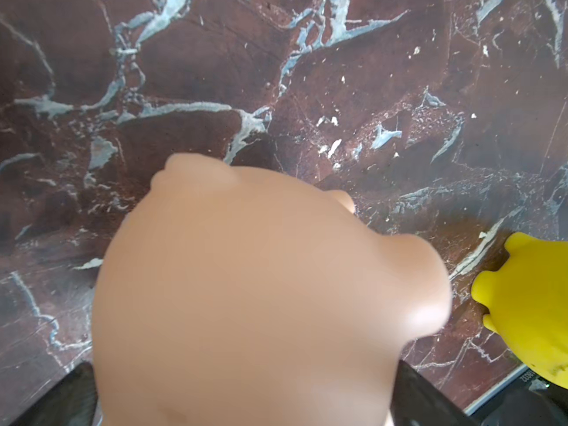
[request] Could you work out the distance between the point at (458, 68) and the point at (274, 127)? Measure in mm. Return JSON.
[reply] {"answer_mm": 142}
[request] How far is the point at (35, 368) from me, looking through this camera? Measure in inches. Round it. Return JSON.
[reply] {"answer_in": 5}
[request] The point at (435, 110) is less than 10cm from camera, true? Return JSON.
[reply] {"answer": false}
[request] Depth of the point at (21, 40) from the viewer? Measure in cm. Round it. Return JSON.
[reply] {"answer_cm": 10}
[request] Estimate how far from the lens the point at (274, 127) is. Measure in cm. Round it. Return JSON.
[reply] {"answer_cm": 16}
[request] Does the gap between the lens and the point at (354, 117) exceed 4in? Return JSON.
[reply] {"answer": true}
